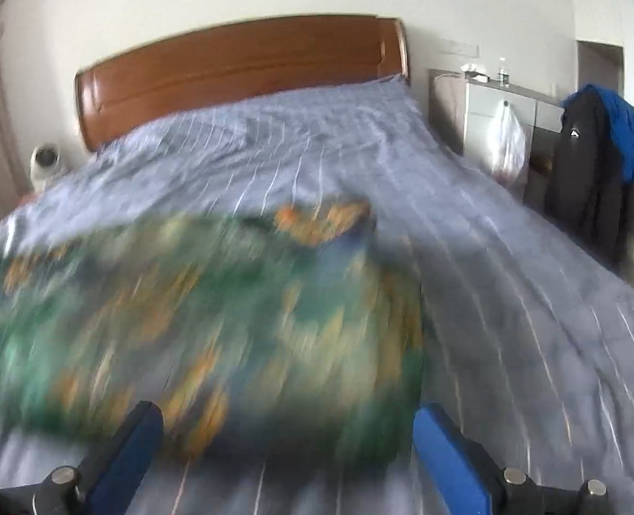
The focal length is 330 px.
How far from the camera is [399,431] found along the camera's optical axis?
16.5cm

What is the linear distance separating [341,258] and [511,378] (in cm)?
17.6

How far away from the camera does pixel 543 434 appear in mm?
180

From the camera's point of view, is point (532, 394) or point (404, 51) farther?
point (404, 51)

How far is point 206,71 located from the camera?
144.9 cm

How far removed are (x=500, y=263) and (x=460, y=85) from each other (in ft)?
4.508

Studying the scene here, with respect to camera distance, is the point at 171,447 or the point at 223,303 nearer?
the point at 171,447

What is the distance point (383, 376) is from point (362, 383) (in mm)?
15

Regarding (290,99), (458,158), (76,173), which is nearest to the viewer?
(458,158)

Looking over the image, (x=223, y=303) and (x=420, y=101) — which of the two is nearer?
(x=223, y=303)

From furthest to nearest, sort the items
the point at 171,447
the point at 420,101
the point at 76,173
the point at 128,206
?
1. the point at 420,101
2. the point at 76,173
3. the point at 128,206
4. the point at 171,447

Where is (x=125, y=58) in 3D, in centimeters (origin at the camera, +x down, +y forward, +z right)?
(-117.7, 137.2, -100.6)

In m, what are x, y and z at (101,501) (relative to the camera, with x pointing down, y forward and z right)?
(0.057, 0.050, -0.052)

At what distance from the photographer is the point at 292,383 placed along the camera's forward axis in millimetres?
175

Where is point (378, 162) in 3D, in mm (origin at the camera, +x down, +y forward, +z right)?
(-241, 798, 156)

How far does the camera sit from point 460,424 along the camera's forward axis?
0.651 ft

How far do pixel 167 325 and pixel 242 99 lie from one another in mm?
1578

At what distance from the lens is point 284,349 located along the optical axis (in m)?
0.193

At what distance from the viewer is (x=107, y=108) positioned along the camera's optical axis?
1473mm

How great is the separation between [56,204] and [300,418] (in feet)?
3.345

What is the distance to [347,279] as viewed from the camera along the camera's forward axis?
23.9 cm

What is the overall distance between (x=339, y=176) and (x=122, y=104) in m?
1.525

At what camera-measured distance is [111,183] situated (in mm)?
871
